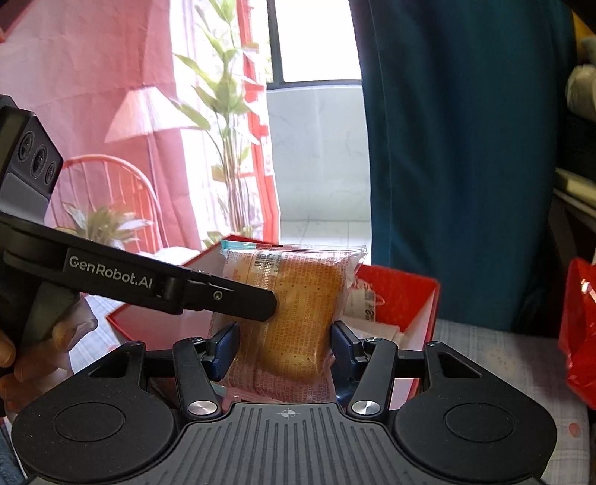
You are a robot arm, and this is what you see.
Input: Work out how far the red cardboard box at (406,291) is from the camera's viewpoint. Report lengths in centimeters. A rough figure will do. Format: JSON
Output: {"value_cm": 30}
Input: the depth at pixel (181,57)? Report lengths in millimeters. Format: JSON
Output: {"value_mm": 574}
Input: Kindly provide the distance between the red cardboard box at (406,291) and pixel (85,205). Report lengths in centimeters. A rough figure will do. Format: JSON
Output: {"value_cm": 64}
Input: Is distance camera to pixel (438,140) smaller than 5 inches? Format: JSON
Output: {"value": false}
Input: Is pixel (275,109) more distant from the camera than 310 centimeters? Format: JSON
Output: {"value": false}
